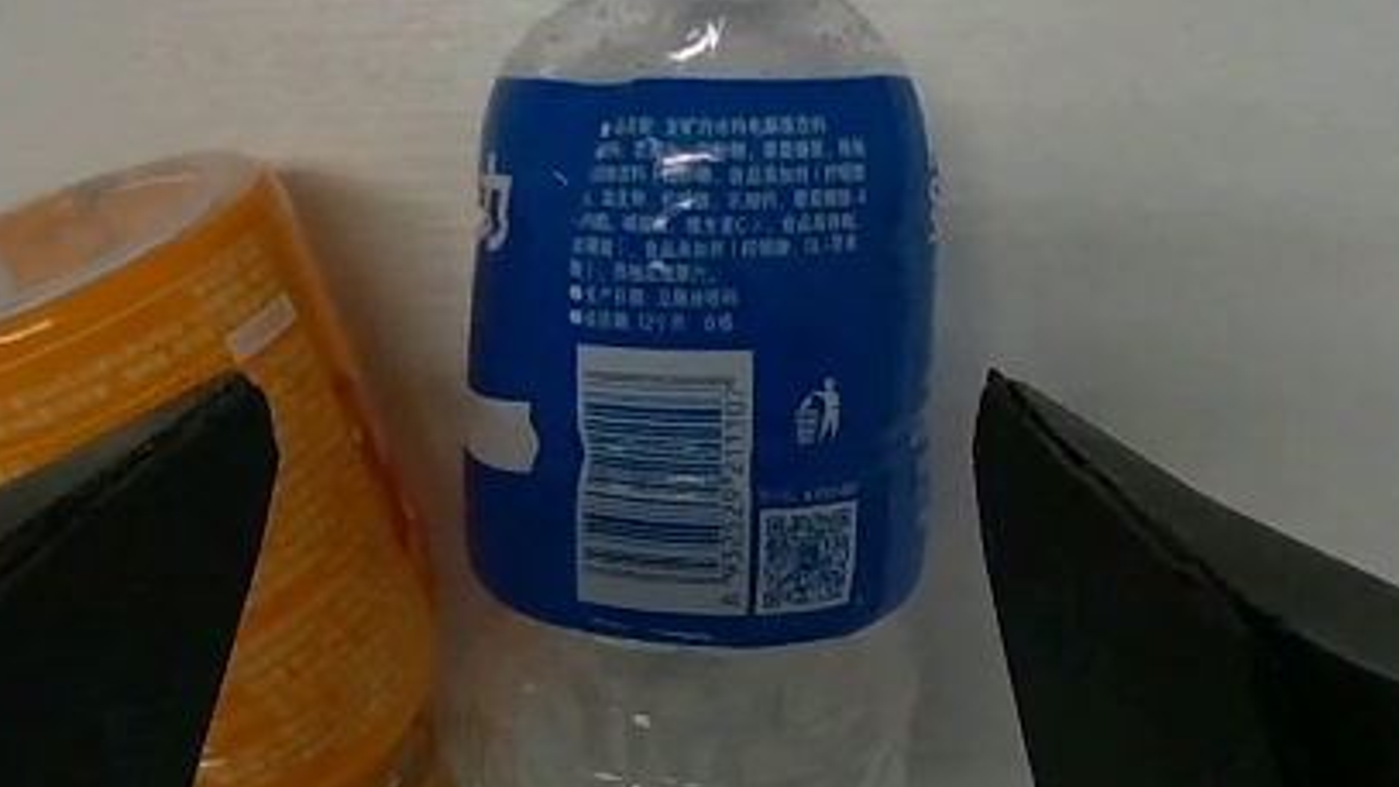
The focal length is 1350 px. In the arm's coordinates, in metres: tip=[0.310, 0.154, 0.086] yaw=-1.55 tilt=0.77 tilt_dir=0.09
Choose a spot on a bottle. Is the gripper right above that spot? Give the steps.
Bottle: at (696, 458)
Where the gripper would land: (629, 398)
Error right in the picture: about 0.008 m
Error up in the picture: about -0.007 m
Picture right, in the arm's axes = (cos(yaw), sin(yaw)) = (cos(-1.55), sin(-1.55)) = (0.021, -1.000)
Picture up, in the arm's axes = (-sin(yaw), cos(yaw)) = (1.000, 0.021)
Move = error right * picture right + error up * picture up = 0.008 * (0.021, -1.000) + (-0.007) * (1.000, 0.021) = (-0.007, -0.008) m
New position = tip + move = (0.310, 0.154) + (-0.007, -0.008) = (0.303, 0.146) m
Distance to move = sqrt((-0.007)^2 + (-0.008)^2) = 0.011 m
Lined up (within 0.02 m)? 0.011 < 0.02, so yes
